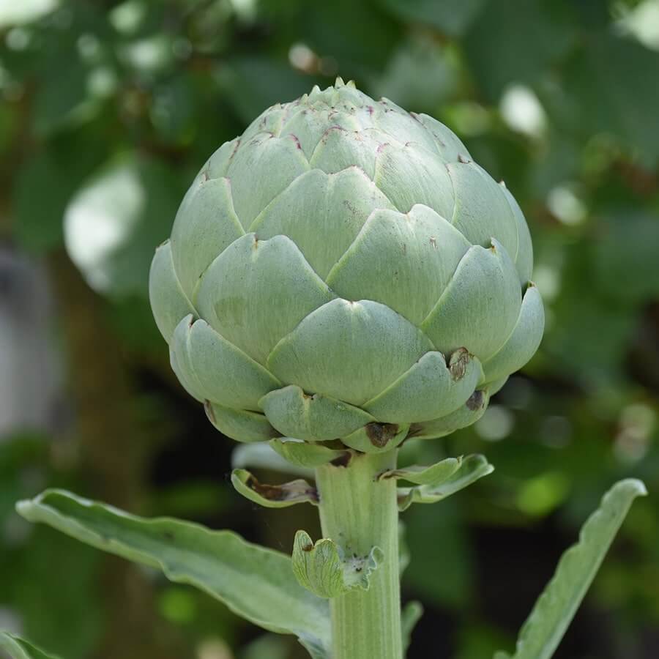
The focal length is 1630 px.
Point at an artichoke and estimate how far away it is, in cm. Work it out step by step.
Pixel: (345, 278)
Edges: (152, 275), (527, 278)
Apparent size = √((527 − 152)² + (278 − 275)²) = 375 px
Real size ≈ 9.6 cm
Distance = focal length × real size ÷ apparent size = 1630 × 9.6 ÷ 375 = 41.7 cm
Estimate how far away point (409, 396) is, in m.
0.42
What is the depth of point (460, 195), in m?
0.42
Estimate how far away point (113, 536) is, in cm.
49.2
